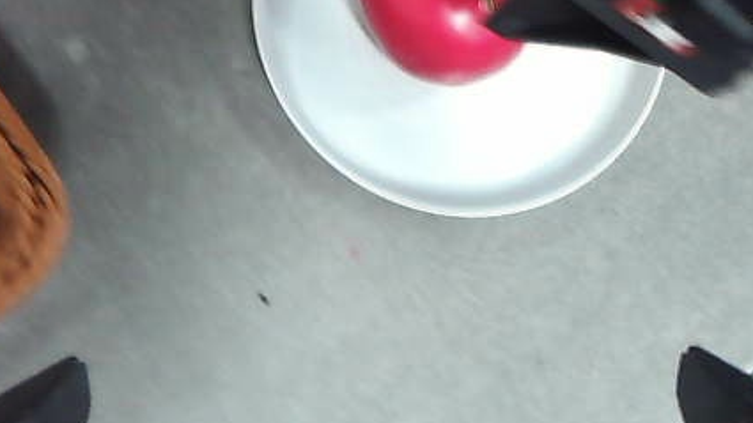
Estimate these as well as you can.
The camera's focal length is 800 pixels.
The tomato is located 22.3 centimeters from the end effector's fingertips.
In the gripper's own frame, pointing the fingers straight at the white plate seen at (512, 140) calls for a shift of 5.6 centimeters to the right and 3.9 centimeters down.
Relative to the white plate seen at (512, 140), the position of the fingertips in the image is lower.
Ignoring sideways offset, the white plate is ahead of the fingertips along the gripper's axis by 24.3 centimeters.
